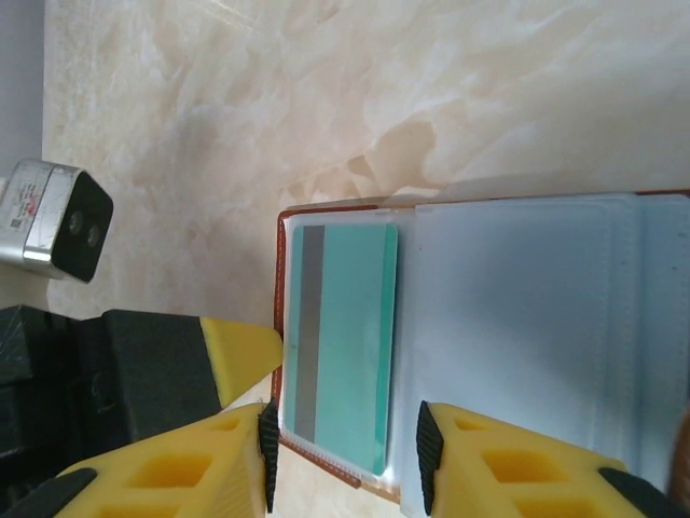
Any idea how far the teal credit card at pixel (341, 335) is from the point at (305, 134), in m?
Roughly 0.090 meters
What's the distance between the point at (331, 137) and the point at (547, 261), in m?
Roughly 0.103 meters
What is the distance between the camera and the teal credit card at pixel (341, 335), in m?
Roughly 0.157 meters
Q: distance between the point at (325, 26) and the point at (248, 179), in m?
Roughly 0.080 meters
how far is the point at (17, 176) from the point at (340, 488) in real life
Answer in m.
Roughly 0.177 meters
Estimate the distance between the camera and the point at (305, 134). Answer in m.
Roughly 0.188 meters
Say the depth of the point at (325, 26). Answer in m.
Roughly 0.181 meters
